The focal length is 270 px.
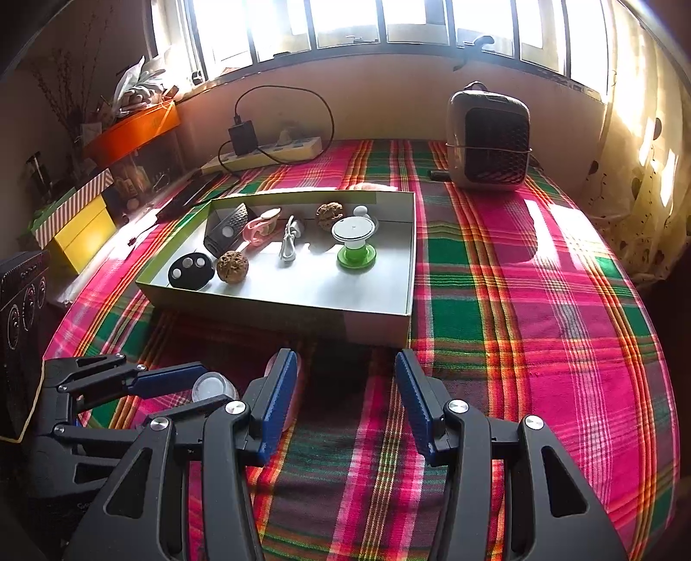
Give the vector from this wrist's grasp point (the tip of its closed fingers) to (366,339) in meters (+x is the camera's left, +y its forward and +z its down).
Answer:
(-0.013, 0.035, -0.005)

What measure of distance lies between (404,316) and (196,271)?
0.191 meters

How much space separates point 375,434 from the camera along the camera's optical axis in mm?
130

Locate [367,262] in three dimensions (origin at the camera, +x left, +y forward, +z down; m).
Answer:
(-0.020, 0.219, -0.022)

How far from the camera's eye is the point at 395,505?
3.95 inches

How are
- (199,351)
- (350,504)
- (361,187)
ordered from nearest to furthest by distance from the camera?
(350,504) → (199,351) → (361,187)

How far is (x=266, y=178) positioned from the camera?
0.395m

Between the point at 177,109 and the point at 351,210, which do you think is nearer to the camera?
the point at 351,210

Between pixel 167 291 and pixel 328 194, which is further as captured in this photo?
pixel 328 194

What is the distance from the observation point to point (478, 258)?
215 mm

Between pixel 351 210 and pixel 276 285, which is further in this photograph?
pixel 351 210

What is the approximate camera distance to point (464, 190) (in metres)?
0.304

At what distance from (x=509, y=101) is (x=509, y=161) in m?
0.080

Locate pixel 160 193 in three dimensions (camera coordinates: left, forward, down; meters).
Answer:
(0.435, 0.492, -0.230)

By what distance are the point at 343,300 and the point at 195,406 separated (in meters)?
0.126

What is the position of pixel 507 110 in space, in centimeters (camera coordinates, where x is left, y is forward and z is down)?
(-19.3, 21.5, -21.1)

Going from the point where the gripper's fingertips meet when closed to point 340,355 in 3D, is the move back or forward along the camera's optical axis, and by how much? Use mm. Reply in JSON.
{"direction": "forward", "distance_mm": 38}

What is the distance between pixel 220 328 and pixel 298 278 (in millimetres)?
77

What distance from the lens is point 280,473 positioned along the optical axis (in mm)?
118

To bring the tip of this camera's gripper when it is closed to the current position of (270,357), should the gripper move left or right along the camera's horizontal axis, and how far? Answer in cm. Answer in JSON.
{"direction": "left", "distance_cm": 5.1}

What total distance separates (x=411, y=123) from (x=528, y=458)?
575 millimetres

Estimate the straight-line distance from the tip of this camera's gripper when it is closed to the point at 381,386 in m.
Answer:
0.037

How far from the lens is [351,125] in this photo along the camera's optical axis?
487mm

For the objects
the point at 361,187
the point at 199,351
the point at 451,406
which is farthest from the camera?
the point at 361,187

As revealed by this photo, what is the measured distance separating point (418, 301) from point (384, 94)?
0.465m

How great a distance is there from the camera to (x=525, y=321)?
0.163m

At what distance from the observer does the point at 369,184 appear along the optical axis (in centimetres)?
32.9
